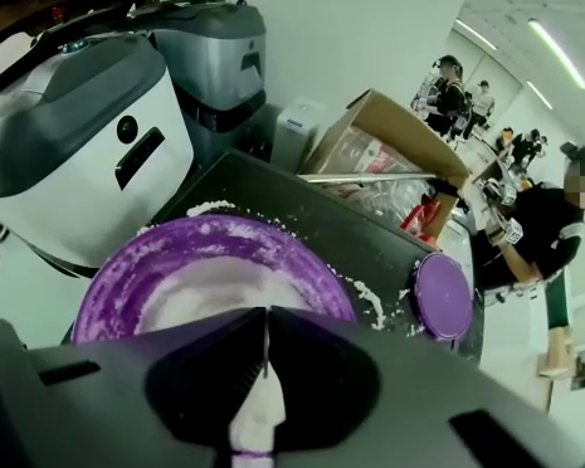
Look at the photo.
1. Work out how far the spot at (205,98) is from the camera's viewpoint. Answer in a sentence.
The camera is separated from the spot at (205,98) by 596 millimeters.
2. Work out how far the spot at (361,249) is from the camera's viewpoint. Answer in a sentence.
The camera is separated from the spot at (361,249) by 322 millimeters.
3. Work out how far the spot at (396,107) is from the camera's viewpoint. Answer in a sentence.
The camera is separated from the spot at (396,107) by 522 millimeters.
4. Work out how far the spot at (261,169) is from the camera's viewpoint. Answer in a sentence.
The camera is separated from the spot at (261,169) by 350 millimeters.
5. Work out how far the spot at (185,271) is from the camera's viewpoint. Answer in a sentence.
The camera is separated from the spot at (185,271) by 154 millimeters.
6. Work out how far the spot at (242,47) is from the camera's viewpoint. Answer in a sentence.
The camera is separated from the spot at (242,47) by 521 millimeters.
